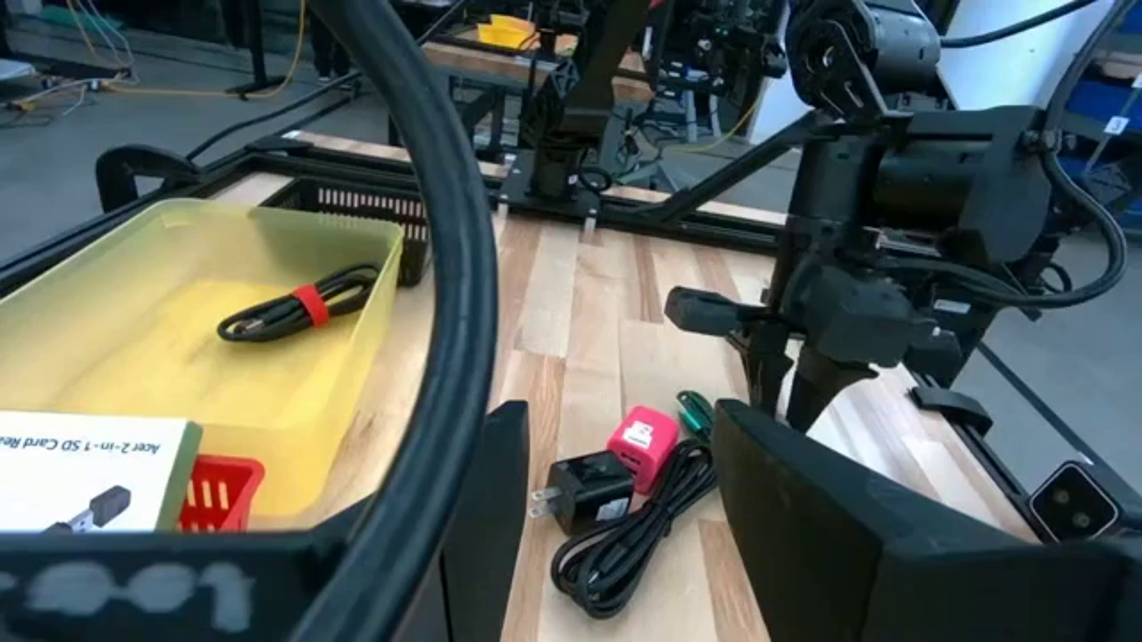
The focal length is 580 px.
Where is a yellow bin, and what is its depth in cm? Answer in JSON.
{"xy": [113, 348], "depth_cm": 38.2}
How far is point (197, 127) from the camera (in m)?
3.25
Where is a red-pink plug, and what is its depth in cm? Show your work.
Pixel: (645, 439)
Endpoints: (614, 433), (666, 461)
Apparent size = √((666 − 614)² + (461 − 433)²) = 59 px
Real size ≈ 3.5 cm
Distance from the camera = focal length × real size / apparent size = 580 × 3.5 / 59 = 34.4 cm
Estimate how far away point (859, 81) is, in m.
0.31
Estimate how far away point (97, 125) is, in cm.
302.8
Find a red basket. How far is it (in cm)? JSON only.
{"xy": [223, 475], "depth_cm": 24.8}
